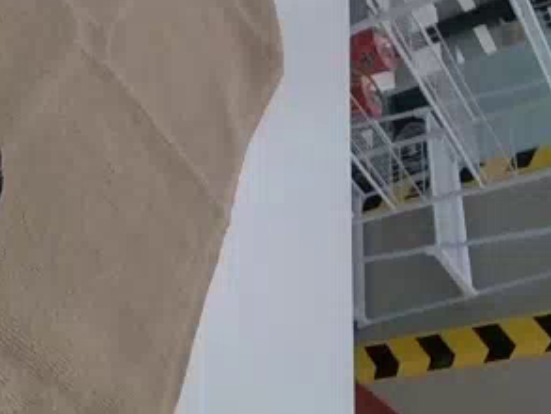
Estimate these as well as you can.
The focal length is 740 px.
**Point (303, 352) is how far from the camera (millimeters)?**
The depth is 587 mm.

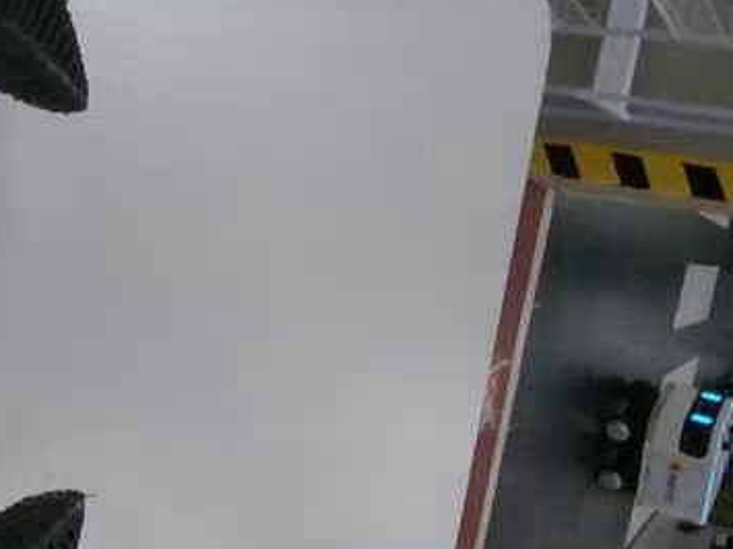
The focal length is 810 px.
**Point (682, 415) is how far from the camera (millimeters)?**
The depth is 4594 mm.

